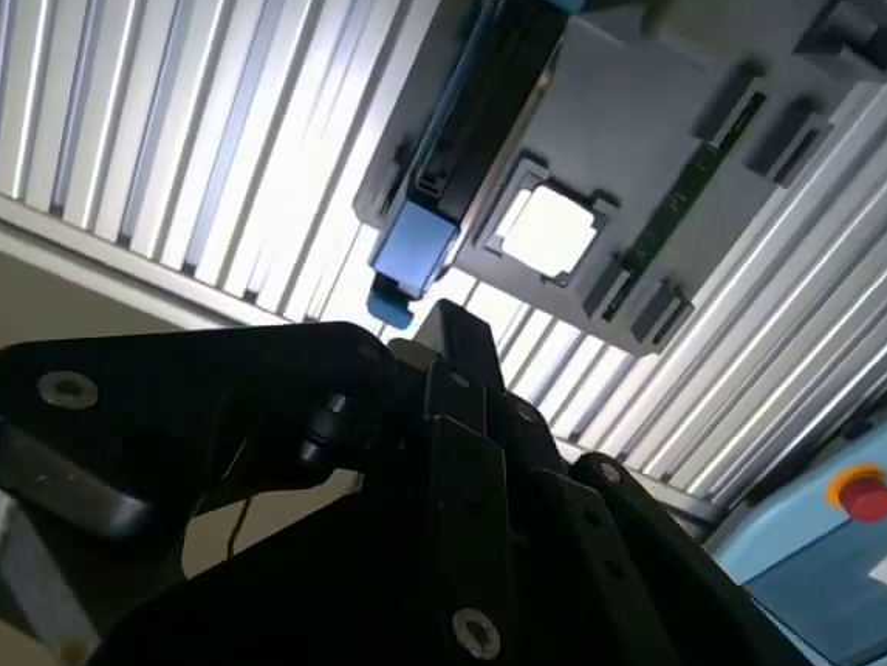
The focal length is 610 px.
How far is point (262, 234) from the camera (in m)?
0.361
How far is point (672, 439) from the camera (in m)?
0.429
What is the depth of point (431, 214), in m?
0.195
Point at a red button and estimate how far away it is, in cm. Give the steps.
Pixel: (867, 497)
Endpoints: (851, 515), (885, 481)
Span in pixels = sqrt((885 - 851)**2 + (515 - 481)**2) = 48 px
Real span ~ 3.0 cm
Distance = focal length * real span / span in pixels = 610 * 3.0 / 48 = 38.1 cm
